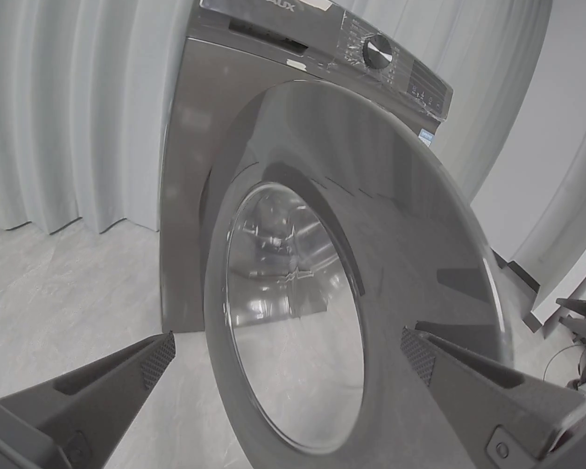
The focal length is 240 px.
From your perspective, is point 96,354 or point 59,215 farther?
point 59,215

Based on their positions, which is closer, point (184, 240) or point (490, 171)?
point (184, 240)

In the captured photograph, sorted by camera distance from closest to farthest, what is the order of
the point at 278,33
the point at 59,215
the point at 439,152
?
the point at 278,33, the point at 59,215, the point at 439,152

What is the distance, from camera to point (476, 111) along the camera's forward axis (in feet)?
4.412

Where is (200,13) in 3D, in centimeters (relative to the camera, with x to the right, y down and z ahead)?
(-11.8, -28.2, 22.3)

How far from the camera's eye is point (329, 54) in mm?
316

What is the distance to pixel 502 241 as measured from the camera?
76.74 inches

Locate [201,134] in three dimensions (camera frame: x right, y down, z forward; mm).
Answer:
(-140, -151, 336)

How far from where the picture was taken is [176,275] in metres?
0.496

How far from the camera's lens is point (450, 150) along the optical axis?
149.0cm

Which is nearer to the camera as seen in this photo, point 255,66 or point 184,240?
point 255,66

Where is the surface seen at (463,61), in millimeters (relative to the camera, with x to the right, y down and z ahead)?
(1013, -977, 1023)

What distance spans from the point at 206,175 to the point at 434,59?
1.325 metres

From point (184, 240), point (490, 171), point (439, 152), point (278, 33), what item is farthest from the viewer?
point (490, 171)

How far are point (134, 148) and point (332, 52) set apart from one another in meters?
0.746

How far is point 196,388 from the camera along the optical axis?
0.557 meters

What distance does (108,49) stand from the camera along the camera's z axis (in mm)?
470

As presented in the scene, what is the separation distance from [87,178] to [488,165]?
9.522 feet

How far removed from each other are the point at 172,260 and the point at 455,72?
5.411ft

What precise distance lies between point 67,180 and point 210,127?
2.577 ft

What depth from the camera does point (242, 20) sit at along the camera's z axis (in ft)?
0.796

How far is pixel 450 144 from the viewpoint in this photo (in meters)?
1.450

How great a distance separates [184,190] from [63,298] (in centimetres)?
62.5
